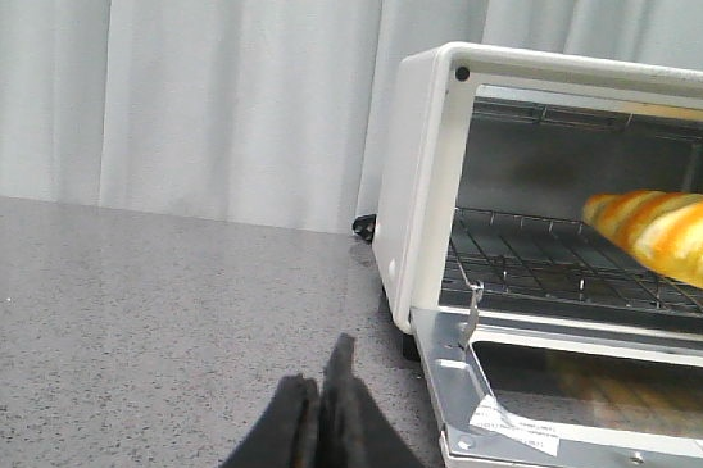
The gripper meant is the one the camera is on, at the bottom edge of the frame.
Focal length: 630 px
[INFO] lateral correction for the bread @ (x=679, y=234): right
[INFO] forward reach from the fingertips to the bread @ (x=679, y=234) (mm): 278
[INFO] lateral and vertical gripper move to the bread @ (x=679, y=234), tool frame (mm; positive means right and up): 220, -38
